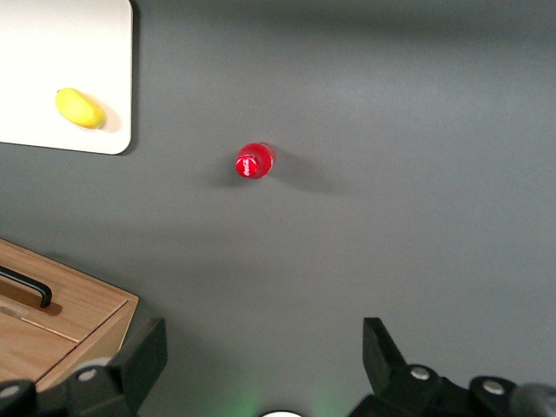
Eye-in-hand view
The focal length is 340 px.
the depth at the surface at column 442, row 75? Approximately 546 millimeters.
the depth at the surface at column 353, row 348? Approximately 653 millimeters.
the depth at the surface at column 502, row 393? Approximately 84 millimeters.
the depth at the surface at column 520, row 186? Approximately 579 millimeters.
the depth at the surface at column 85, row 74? Approximately 560 millimeters.
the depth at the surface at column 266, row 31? Approximately 542 millimeters.
